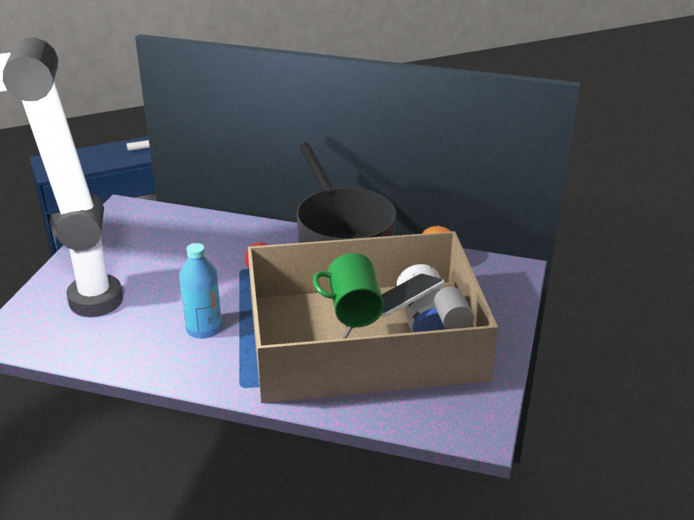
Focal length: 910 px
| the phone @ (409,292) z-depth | 5.3 feet |
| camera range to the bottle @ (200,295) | 5.3 feet |
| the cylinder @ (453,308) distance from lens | 5.0 feet |
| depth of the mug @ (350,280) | 5.1 feet |
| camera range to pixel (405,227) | 7.2 feet |
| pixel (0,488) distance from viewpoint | 8.0 feet |
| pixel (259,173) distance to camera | 7.3 feet |
